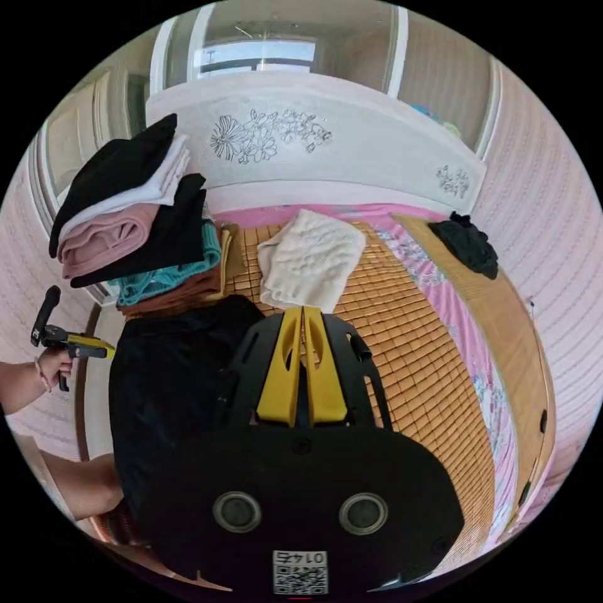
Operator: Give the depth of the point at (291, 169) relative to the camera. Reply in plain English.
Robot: The point at (291, 169) has a depth from the camera of 0.519 meters.
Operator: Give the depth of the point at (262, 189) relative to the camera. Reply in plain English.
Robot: The point at (262, 189) has a depth from the camera of 0.544 meters.
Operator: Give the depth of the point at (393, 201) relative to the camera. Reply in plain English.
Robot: The point at (393, 201) has a depth from the camera of 0.716 meters.
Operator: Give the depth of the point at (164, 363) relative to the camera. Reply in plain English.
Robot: The point at (164, 363) has a depth from the camera of 0.258 meters.
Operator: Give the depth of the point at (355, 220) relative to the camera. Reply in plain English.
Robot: The point at (355, 220) has a depth from the camera of 0.622 meters.
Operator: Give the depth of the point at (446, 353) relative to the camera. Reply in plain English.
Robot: The point at (446, 353) has a depth from the camera of 0.372 meters.
